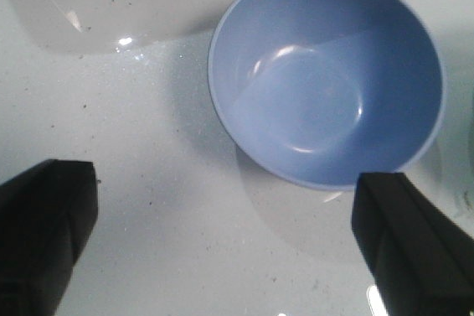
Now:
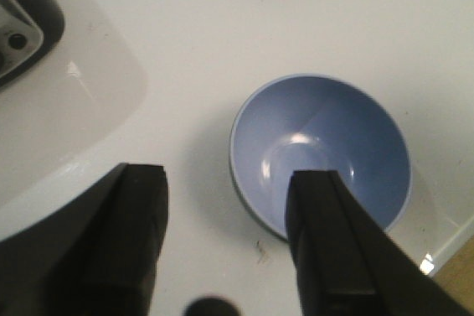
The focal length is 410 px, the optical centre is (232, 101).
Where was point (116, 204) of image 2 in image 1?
on the gripper
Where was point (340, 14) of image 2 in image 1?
out of view
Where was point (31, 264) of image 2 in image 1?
on the gripper
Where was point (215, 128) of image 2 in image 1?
[443, 43]
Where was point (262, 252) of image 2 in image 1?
[468, 205]
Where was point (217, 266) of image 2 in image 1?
hidden
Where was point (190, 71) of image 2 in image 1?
out of view
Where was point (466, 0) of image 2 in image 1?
out of view
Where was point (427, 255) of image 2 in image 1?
out of view
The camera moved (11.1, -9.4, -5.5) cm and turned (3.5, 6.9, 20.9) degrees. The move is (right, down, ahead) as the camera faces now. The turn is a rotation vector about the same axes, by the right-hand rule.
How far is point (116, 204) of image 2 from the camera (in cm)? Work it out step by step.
Match in image 1: it moves with the camera, so can't triangulate
Depth by eye ≈ 9.7 cm
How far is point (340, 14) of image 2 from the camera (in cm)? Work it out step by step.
Match in image 1: out of view, so can't triangulate
Depth by eye ≈ 42.4 cm
